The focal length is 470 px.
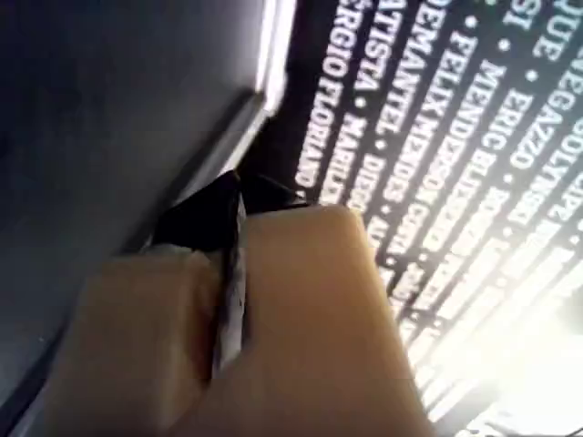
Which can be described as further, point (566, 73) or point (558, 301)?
point (558, 301)

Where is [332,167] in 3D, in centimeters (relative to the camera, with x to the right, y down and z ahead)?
(4.9, -10.3, 70.1)

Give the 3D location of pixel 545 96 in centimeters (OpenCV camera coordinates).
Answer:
(28.0, -15.9, 53.0)

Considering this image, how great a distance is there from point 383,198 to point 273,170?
178mm

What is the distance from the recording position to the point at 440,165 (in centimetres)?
63.5

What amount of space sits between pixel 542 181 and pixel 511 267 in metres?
0.159

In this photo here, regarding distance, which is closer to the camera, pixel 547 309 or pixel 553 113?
pixel 553 113

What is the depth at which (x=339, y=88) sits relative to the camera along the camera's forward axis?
612 mm

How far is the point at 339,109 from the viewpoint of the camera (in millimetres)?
633

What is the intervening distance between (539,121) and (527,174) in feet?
0.245

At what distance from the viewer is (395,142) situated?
2.085 feet

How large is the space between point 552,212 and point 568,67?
0.653ft

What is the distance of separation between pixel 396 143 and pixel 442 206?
0.387 ft

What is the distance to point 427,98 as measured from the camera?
579mm

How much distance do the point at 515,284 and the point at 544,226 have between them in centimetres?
12.3

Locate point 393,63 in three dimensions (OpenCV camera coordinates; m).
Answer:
(0.113, -0.208, 0.565)

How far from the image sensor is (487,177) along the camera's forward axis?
62.2 cm

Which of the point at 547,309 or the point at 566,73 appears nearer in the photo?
the point at 566,73

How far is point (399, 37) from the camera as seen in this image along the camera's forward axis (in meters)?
0.542

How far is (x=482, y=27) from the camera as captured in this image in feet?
1.657

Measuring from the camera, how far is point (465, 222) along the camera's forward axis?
26.90 inches
